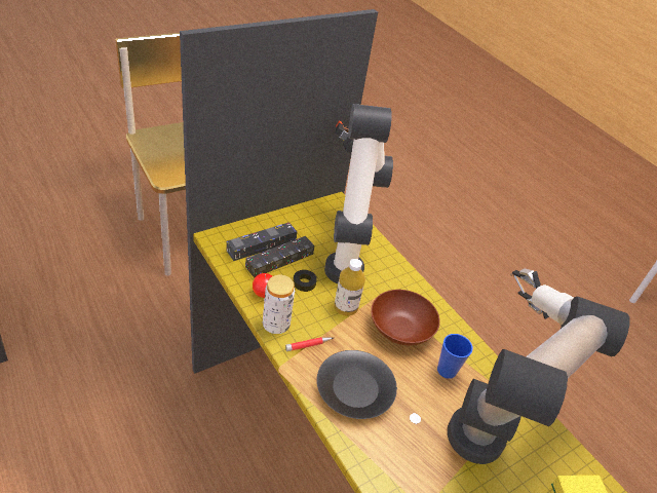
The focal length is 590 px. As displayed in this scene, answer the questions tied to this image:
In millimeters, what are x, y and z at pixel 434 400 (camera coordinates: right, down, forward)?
(249, 360, 1393)

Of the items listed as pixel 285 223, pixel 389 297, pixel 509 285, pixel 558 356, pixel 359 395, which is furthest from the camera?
pixel 509 285

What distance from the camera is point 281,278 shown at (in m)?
1.412

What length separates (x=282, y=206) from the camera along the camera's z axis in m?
1.837

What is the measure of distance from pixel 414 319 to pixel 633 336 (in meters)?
1.516

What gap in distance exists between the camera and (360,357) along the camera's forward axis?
4.709 feet

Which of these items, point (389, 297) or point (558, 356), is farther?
point (389, 297)

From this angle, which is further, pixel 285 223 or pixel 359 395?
pixel 285 223

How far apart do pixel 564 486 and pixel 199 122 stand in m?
1.167

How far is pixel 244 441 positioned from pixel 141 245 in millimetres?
1043

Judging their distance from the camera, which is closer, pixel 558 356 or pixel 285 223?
pixel 558 356

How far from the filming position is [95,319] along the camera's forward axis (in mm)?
2270

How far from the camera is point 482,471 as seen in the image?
1274mm

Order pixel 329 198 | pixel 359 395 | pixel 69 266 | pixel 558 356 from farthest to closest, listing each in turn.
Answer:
pixel 69 266, pixel 329 198, pixel 359 395, pixel 558 356

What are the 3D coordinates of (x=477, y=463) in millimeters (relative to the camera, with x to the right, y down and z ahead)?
(323, 469, 1282)

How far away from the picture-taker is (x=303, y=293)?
1.589 m

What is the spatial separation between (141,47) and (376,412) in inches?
64.13

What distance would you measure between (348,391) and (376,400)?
2.61 inches

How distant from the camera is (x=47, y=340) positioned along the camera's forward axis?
2.173 meters

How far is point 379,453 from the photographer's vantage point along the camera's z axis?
4.179 feet

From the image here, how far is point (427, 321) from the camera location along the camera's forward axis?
5.066 feet

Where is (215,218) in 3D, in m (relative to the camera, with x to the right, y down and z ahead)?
(-0.327, -0.081, 1.711)

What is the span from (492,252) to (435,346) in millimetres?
1477
